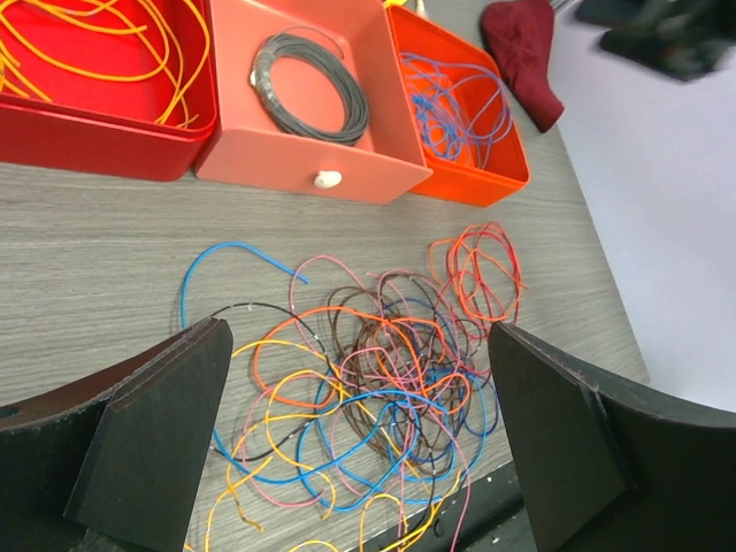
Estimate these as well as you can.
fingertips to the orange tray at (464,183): 350 millimetres
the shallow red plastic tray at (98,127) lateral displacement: 140 millimetres left
